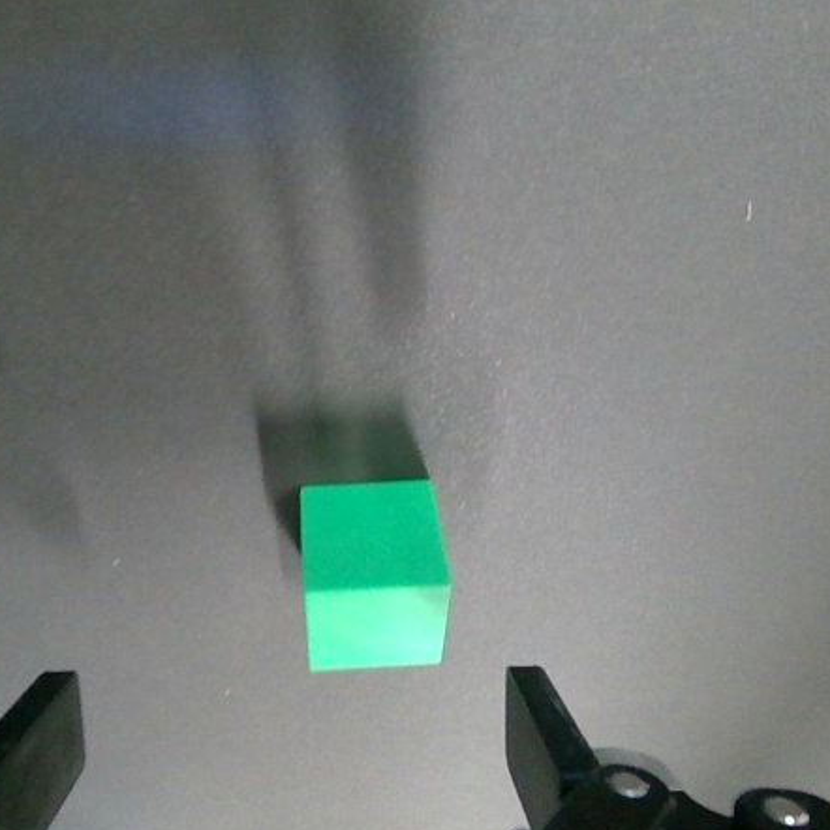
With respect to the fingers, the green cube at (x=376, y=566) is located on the right.
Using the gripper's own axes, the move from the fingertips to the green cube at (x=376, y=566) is 0.019 m right, 0.032 m up and 0.012 m forward.
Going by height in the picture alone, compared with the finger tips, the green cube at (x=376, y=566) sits higher.
